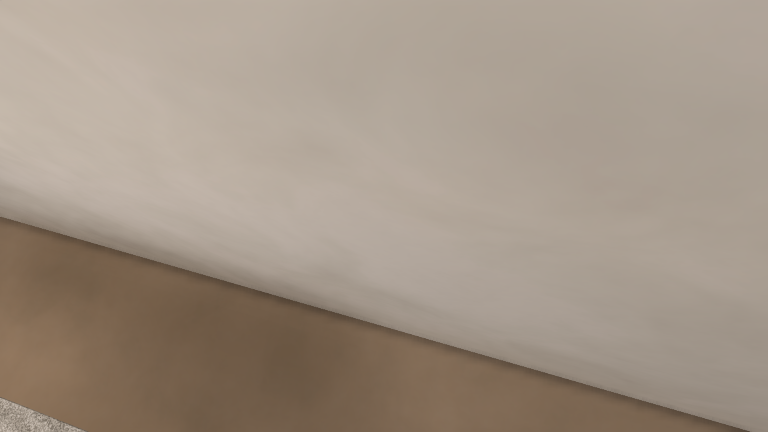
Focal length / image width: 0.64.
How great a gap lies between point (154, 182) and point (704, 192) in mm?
896

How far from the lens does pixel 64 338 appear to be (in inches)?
73.58

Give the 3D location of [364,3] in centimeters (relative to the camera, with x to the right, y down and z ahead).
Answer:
(-1.4, -15.8, 36.8)

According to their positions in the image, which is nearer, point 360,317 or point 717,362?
point 717,362

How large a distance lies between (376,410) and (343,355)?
0.694ft

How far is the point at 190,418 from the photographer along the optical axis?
5.547 ft

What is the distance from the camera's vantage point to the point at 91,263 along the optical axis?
1.984 m

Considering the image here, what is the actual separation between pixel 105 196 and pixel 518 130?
3.561ft

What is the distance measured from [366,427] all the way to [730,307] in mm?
1207

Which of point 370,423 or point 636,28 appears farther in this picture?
point 370,423

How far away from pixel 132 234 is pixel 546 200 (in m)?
1.400

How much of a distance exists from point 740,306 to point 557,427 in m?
1.023

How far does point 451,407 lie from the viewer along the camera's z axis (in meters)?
1.598

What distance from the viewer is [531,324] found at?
1089 mm

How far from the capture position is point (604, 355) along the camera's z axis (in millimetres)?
1148

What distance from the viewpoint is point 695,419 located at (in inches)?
58.92

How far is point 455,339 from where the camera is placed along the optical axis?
154.2 centimetres

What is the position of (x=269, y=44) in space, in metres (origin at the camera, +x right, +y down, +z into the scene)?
(-0.104, -0.155, 0.449)

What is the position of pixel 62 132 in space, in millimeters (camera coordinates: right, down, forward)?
(-552, -143, 852)

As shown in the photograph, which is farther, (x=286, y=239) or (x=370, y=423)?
(x=370, y=423)

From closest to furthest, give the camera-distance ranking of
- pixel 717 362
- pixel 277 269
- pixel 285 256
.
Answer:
1. pixel 717 362
2. pixel 285 256
3. pixel 277 269

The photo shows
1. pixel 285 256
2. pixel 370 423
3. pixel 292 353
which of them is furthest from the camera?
pixel 292 353

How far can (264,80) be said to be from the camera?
1.663ft
